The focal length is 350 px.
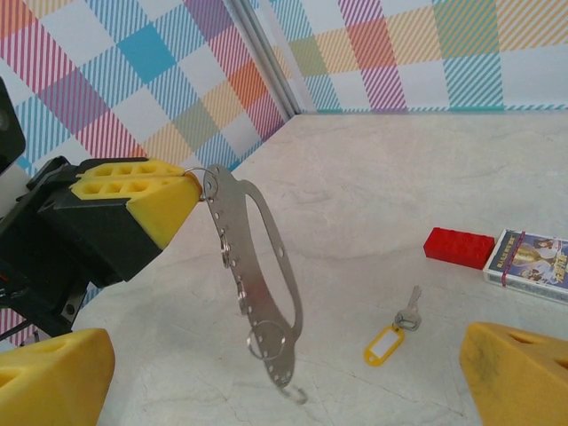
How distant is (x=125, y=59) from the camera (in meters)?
0.68

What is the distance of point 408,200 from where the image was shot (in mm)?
484

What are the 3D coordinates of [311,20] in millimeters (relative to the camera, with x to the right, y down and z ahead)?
(64, -395, 707)

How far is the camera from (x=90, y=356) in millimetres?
85

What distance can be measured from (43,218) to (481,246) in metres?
0.38

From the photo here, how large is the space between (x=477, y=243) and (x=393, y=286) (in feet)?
0.32

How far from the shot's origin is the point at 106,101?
676mm

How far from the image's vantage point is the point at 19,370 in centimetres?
7.1

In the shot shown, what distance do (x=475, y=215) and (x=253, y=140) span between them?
1.998ft

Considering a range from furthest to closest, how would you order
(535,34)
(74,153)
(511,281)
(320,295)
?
(74,153)
(535,34)
(320,295)
(511,281)

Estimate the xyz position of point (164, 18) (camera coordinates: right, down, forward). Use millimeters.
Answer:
(-237, -403, 710)

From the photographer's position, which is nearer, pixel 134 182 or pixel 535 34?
pixel 134 182

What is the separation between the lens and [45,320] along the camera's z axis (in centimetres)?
17.9

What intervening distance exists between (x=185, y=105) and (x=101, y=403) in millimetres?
763

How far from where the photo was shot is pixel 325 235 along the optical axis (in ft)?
1.67

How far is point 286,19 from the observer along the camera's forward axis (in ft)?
2.46

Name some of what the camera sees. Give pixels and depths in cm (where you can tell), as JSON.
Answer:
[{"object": "printed card box", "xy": [531, 260], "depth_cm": 32.4}, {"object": "small red rectangular block", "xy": [458, 248], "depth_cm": 37.0}, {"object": "pale marbled bench", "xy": [398, 177], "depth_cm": 52.9}, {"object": "grey metal oval keyring", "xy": [266, 285]}]
